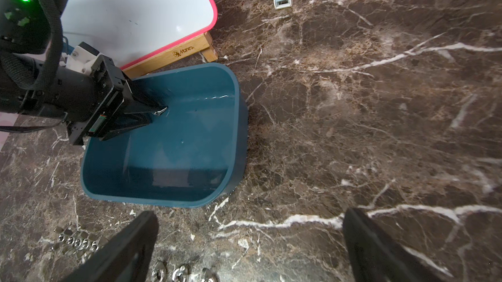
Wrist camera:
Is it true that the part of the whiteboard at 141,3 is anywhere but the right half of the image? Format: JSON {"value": "yes"}
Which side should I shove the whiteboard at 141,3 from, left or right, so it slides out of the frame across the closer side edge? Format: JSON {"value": "right"}
